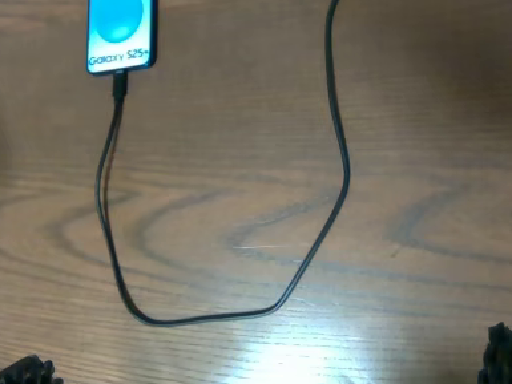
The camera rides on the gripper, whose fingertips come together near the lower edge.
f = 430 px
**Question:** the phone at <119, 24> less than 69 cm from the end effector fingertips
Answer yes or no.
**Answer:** yes

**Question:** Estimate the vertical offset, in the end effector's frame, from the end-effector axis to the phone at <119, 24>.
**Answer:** 7.2 cm up

